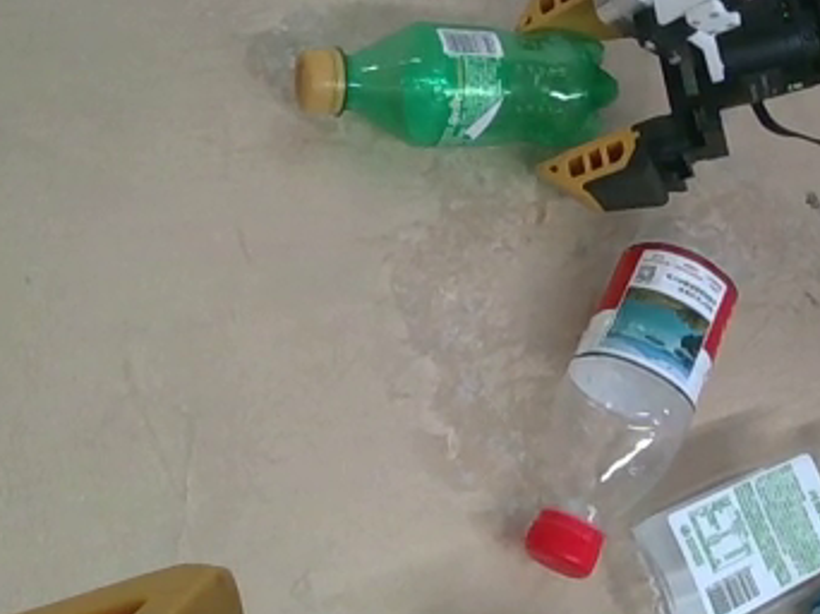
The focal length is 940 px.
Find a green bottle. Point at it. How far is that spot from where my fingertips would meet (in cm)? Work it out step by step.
Where the fingertips would meet: pixel (557, 596), depth ≈ 9.4 cm
Green bottle: pixel (432, 82), depth ≈ 44.0 cm
Ahead = object depth − fingertip depth = 44.0 − 9.4 = 34.6 cm
Right of the fingertips ≈ -5.5 cm
Down from the fingertips ≈ -11.5 cm
Total distance = √(ahead² + right² + down²) = √(34.6² + (-5.5)² + (-11.5)²) = 36.9 cm
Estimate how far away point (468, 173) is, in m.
0.495
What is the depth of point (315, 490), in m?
0.395
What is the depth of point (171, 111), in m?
0.437
